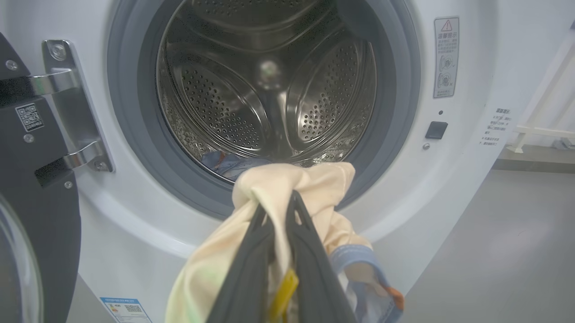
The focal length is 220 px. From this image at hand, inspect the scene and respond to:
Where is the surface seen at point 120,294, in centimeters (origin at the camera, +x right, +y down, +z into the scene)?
(-30.6, 22.5, 39.9)

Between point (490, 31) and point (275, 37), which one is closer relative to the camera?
point (490, 31)

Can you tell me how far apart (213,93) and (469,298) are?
89.5 cm

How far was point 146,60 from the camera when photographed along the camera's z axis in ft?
0.76

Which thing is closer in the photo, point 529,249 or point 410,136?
point 410,136

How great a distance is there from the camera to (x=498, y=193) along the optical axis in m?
1.08

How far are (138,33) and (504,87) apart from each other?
0.39 metres

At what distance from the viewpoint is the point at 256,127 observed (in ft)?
2.12

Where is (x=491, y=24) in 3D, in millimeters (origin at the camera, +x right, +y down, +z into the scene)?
(203, -146, 204)

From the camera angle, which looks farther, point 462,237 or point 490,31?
point 462,237

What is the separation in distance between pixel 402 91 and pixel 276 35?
1.290 ft

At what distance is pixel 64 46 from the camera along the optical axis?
197 millimetres

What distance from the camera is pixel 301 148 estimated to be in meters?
0.69

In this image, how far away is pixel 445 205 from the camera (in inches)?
12.70

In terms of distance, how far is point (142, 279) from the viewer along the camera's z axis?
14.88 inches

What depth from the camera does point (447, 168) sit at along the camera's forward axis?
29.4 cm

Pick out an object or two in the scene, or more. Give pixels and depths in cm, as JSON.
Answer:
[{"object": "door", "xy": [40, 216], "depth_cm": 19.1}, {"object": "drum", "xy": [269, 89], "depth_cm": 58.6}]

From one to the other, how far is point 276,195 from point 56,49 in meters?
0.27
